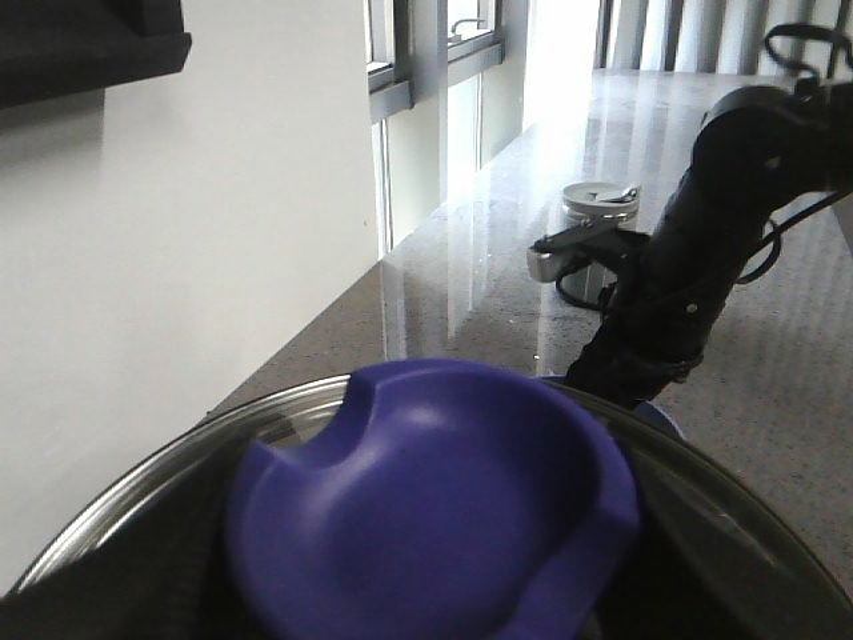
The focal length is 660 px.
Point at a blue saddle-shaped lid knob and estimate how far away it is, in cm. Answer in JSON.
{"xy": [460, 506], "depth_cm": 9.1}
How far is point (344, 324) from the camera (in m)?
0.727
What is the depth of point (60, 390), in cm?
43.3
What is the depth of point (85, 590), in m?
0.065
